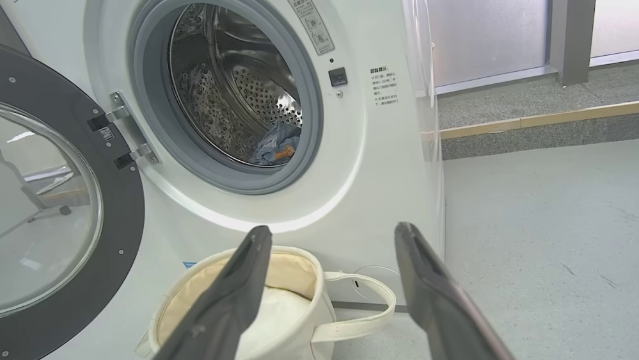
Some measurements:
> Can you tell how far point (67, 350) is from the camera? Give it in mm. Roughly is fine. Just the number.
859
> Taking depth into account, what's the distance between the door at pixel (116, 228) and the basket at pixel (284, 357)? Give it in mm. Roughly is fine. Just the number.
377
> The basket at pixel (284, 357) and the clothes at pixel (276, 145): which of them is farther from the lens?
clothes
